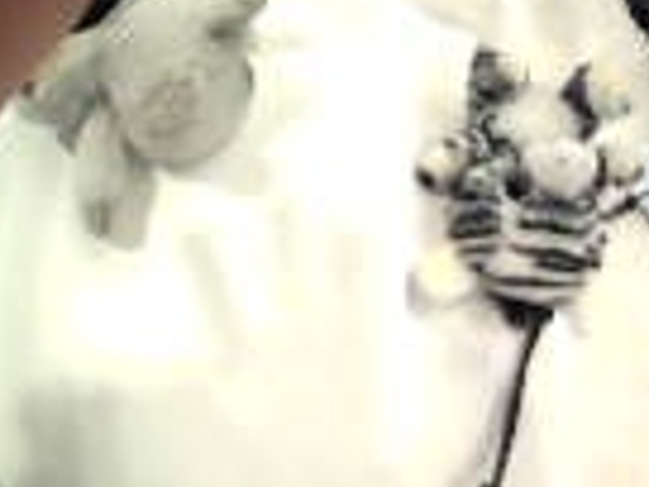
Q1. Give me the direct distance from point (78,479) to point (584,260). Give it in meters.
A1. roughly 0.314 meters

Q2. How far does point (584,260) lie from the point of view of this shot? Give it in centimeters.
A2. roughly 18.5 centimeters

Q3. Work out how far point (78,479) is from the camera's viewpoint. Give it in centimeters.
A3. roughly 16.7 centimeters

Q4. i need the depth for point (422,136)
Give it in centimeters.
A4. roughly 24.4 centimeters

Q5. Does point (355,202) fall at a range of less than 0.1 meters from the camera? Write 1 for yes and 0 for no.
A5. 0

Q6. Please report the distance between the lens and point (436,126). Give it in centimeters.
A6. roughly 24.8 centimeters

